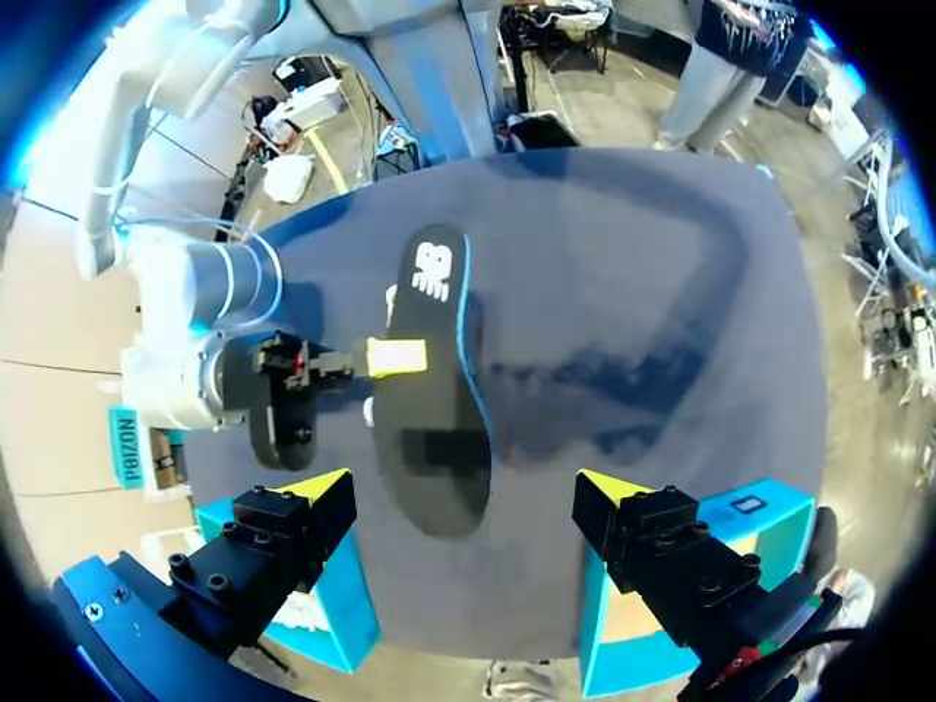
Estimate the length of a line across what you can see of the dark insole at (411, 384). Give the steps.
Physical span ≈ 7.4 cm
Edges: (374, 388), (473, 378)
Span in pixels = √((473 − 374)² + (388 − 378)²) = 100 px
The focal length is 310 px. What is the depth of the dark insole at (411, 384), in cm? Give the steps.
Depth = focal length × physical span / span in pixels = 310 × 7.4 / 100 = 22.9 cm
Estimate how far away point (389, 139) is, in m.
1.00
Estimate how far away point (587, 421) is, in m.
0.41
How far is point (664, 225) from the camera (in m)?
0.41
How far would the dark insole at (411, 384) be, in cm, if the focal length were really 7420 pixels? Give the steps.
Depth = focal length × physical span / span in pixels = 7420 × 7.4 / 100 = 549.1 cm
